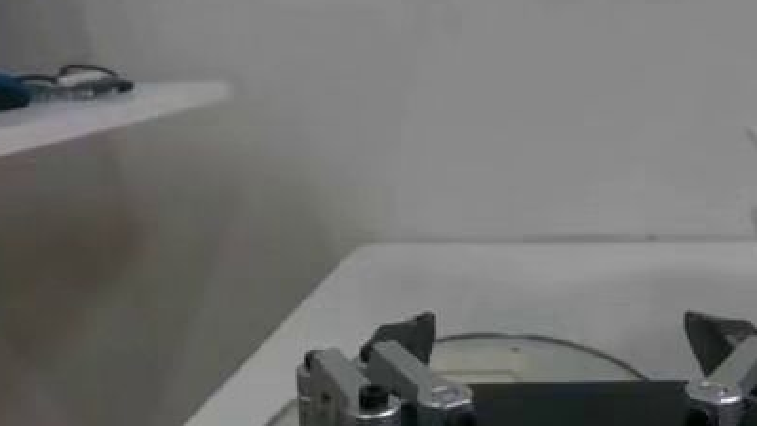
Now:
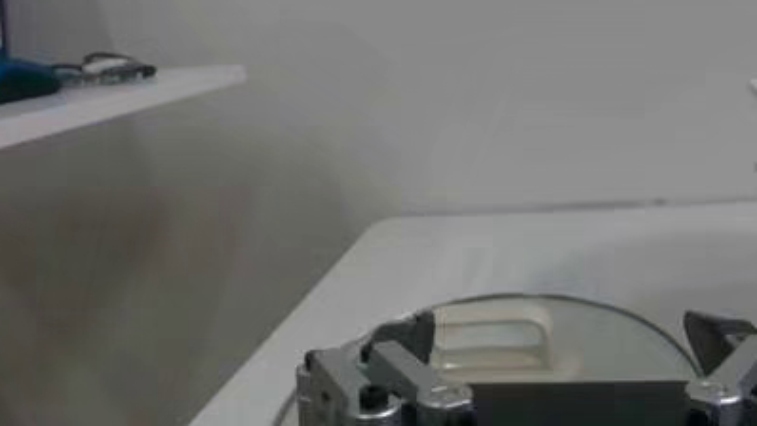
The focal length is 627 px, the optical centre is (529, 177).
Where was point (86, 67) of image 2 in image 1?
[60, 79]
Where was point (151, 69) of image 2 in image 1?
[128, 85]
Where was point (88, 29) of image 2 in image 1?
[69, 37]
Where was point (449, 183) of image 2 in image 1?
[435, 209]
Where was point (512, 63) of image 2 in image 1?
[503, 90]
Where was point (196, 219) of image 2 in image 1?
[173, 237]
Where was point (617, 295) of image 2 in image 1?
[602, 337]
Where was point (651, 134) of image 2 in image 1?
[643, 166]
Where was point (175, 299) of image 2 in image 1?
[148, 318]
